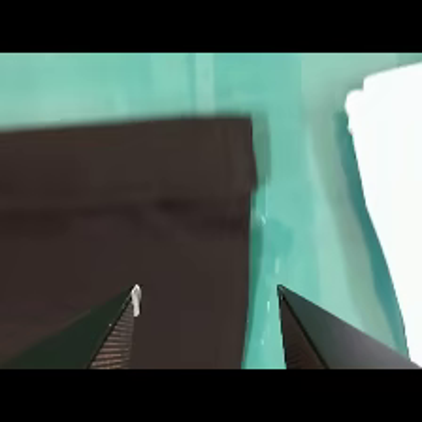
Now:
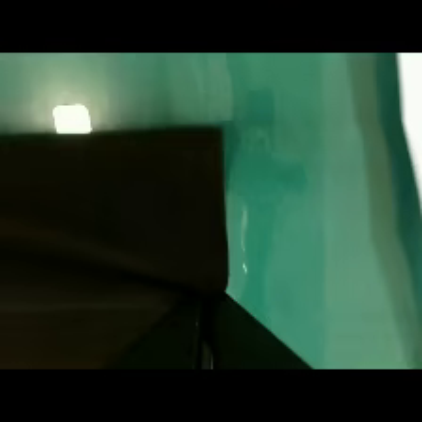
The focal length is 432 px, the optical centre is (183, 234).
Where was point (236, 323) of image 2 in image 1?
on the gripper
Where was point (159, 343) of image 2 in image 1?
on the gripper
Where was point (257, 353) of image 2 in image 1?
on the gripper
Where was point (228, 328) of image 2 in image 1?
on the gripper
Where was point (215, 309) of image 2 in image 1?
on the gripper
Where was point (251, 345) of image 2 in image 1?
on the gripper
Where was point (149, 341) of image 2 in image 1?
on the gripper
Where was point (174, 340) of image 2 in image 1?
on the gripper
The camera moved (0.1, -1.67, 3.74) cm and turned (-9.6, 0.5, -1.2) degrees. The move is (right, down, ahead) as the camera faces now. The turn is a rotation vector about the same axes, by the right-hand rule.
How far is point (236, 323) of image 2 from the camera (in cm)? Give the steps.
Same point in image 1: it moves with the camera, so can't triangulate
Depth ≈ 13.0 cm
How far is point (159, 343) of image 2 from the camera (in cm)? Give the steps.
Same point in image 1: it moves with the camera, so can't triangulate
Depth ≈ 11.7 cm
